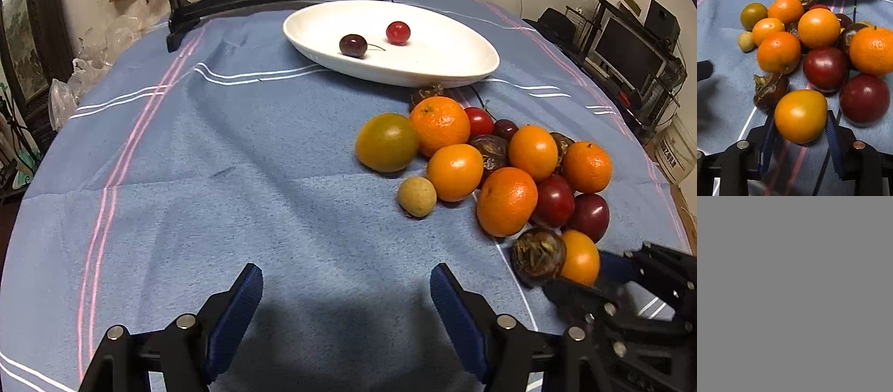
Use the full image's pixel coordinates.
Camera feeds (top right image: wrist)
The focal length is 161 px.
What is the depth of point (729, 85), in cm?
15.5
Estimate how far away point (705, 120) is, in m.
0.133
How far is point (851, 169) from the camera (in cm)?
6.1
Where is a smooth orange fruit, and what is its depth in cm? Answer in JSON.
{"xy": [801, 115], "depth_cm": 9.8}
